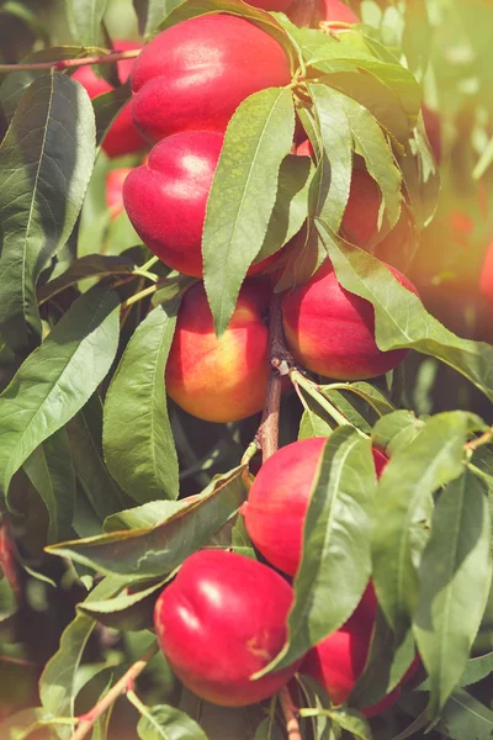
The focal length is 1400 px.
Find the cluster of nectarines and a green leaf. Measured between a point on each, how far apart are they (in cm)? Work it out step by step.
Cluster of nectarines: pixel (260, 601), depth ≈ 54.8 cm
Green leaf: pixel (244, 194), depth ≈ 59.4 cm
Offset across the image ≈ 16.5 cm
Depth offset = 59.4 − 54.8 = 4.6 cm
Distance = √(offset across the image² + depth offset²) = √(16.5² + 4.6²) = 17.1 cm
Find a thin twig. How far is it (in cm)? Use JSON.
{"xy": [274, 381], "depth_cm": 65.8}
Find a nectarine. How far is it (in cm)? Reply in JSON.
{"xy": [203, 74], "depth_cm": 63.7}
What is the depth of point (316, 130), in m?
0.62
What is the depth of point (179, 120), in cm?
64.9
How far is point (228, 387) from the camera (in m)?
0.66
